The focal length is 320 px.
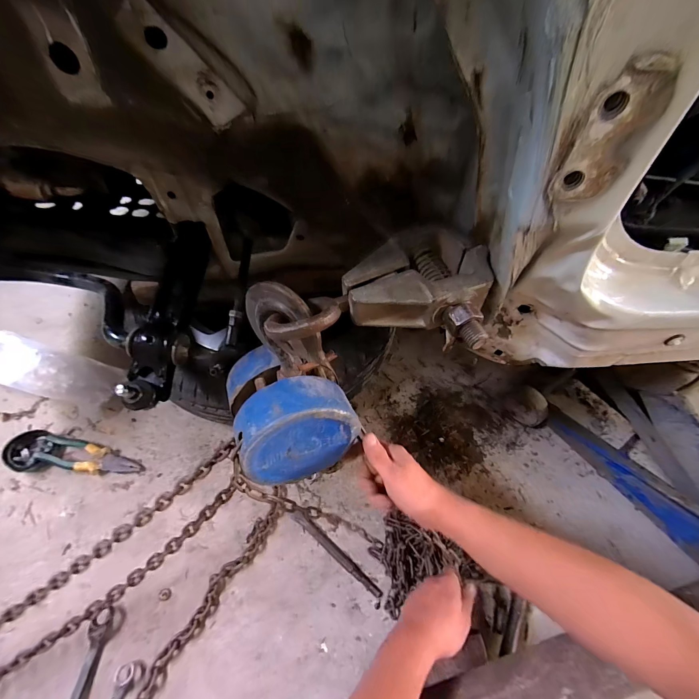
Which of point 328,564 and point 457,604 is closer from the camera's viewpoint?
point 457,604

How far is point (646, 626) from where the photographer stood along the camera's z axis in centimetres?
25.3

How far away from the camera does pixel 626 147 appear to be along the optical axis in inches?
7.44

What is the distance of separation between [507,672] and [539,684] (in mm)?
30

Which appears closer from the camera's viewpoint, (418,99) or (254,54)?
(418,99)

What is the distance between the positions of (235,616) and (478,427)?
56.9 centimetres

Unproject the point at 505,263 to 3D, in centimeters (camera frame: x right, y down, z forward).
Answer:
(13.7, -7.6, 28.1)

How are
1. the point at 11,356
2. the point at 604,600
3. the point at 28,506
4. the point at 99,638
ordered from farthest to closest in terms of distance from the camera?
the point at 11,356 → the point at 28,506 → the point at 99,638 → the point at 604,600

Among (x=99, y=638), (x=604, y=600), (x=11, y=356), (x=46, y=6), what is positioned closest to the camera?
(x=604, y=600)

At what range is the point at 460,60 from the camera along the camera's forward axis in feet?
0.640

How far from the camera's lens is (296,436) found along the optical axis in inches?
13.61

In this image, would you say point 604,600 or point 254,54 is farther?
point 254,54

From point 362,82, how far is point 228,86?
0.512 ft

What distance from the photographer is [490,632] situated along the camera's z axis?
0.496 meters

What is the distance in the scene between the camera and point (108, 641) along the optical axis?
49.2 cm

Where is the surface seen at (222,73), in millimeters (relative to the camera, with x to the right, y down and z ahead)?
(-138, -300, 348)

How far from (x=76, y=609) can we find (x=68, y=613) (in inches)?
0.44

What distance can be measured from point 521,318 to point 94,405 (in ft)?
2.801

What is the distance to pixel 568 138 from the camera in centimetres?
18.4

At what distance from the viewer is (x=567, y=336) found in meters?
0.359

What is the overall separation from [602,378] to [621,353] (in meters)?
0.238

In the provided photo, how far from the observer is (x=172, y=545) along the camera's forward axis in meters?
0.478

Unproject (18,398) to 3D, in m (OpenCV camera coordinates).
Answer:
(-0.750, 0.112, 0.726)
